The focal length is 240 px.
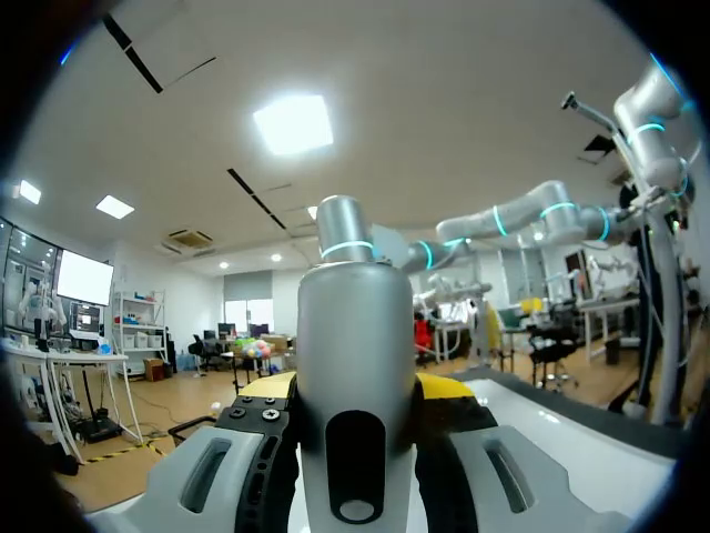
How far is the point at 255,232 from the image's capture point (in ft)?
12.174

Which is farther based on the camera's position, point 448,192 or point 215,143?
point 448,192

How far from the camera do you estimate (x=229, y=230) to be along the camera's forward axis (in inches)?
135.06

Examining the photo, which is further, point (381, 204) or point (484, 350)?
point (381, 204)

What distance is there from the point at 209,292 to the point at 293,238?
113.87 inches

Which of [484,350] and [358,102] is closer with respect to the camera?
[358,102]

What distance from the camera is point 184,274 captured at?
4.289 metres

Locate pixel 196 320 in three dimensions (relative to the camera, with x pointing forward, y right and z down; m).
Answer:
(4.457, -3.820, 1.071)

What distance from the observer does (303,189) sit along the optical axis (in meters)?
2.734

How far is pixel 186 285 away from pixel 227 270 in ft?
3.684

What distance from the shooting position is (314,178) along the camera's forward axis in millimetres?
2553

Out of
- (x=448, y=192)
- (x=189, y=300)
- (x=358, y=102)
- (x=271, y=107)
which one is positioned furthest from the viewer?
(x=189, y=300)

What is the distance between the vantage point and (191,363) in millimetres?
3938

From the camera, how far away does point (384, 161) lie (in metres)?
2.379

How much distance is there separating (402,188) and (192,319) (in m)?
5.113

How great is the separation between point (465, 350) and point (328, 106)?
181.58 inches

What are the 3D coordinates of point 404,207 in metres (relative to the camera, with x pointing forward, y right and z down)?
(3.438, 0.668, -1.026)

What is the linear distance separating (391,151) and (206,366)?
5446 millimetres

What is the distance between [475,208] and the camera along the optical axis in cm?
351.4

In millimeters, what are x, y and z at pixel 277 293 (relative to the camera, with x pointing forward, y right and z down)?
(5200, -1909, 444)

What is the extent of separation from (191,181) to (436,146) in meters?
2.777

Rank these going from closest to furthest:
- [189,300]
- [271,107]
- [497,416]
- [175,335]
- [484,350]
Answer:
[497,416] → [271,107] → [484,350] → [175,335] → [189,300]

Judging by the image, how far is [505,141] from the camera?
1938mm
